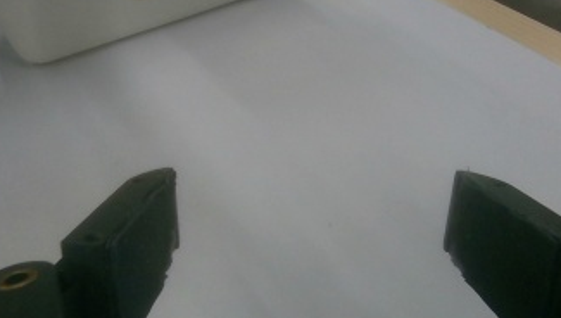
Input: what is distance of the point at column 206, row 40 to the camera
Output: Roughly 34cm.
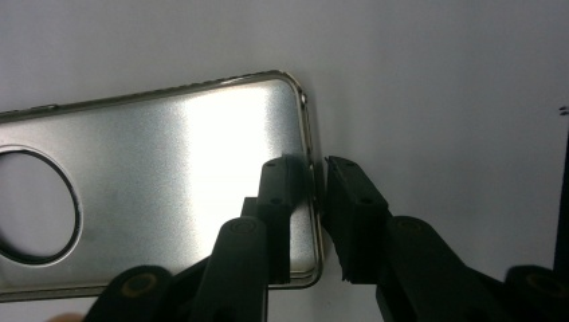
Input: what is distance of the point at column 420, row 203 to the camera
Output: Roughly 10cm.
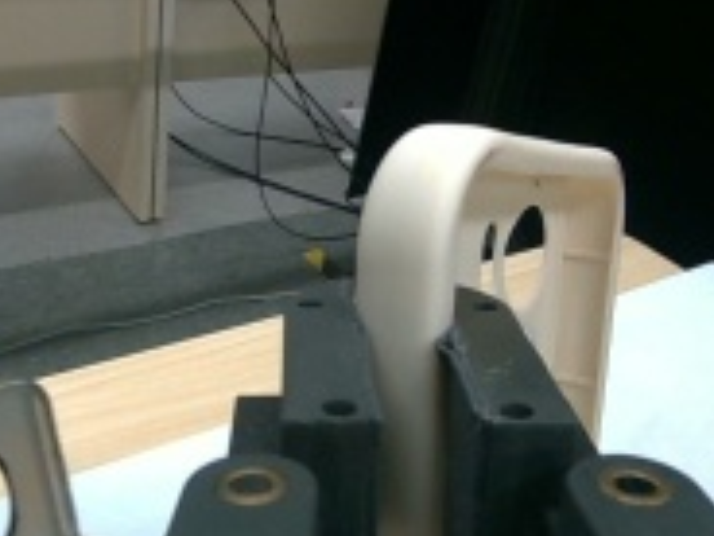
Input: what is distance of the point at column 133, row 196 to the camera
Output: Roughly 190cm.
